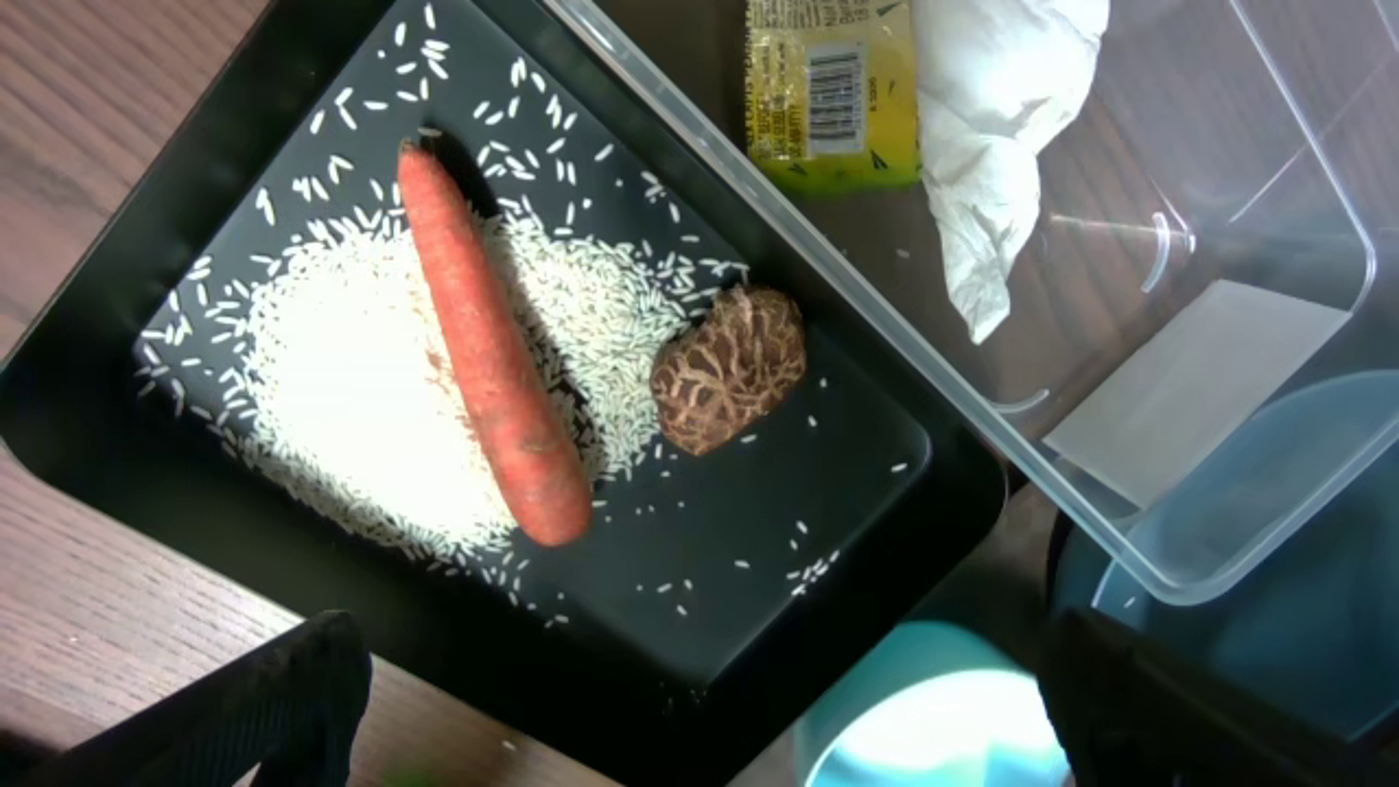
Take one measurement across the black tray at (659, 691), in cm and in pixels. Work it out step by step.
Physical size ~ 27.4 cm
Edges: (166, 148), (855, 657)
Size in the image = sqrt((855 - 166)**2 + (657 - 148)**2) = 857 px
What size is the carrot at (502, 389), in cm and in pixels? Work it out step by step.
Physical size ~ 13.2 cm
Edges: (400, 157), (569, 541)
Size in the image = sqrt((569 - 400)**2 + (541 - 157)**2) = 420 px
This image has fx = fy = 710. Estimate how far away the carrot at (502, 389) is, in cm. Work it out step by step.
Depth = focal length * physical size / size in the image = 710 * 13.2 / 420 = 22.3 cm
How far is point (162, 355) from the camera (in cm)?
22.7
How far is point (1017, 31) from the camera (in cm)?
21.7
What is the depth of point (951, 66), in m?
0.220
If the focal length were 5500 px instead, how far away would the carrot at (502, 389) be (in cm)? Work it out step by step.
Depth = focal length * physical size / size in the image = 5500 * 13.2 / 420 = 172.9 cm
